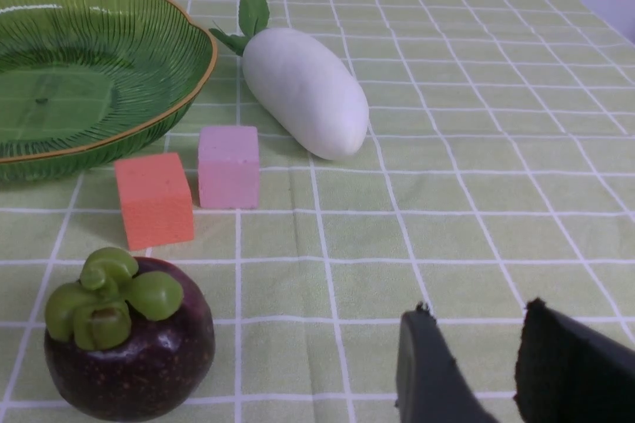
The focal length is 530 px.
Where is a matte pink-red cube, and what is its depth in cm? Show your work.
Position in the image: (228, 143)
Endpoints: (228, 126), (228, 208)
Size in the image = 208 − 126 = 82 px
Physical size ≈ 4.8 cm
Depth = focal length × physical size ÷ size in the image = 530 × 4.8 ÷ 82 = 31.0 cm
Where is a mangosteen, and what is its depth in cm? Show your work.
Position in the image: (129, 333)
Endpoints: (71, 282), (186, 398)
Size in the image = √((186 − 71)² + (398 − 282)²) = 163 px
Physical size ≈ 6.2 cm
Depth = focal length × physical size ÷ size in the image = 530 × 6.2 ÷ 163 = 20.2 cm
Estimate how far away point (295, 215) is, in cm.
31.1
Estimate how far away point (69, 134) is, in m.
0.356
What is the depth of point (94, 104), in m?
0.383
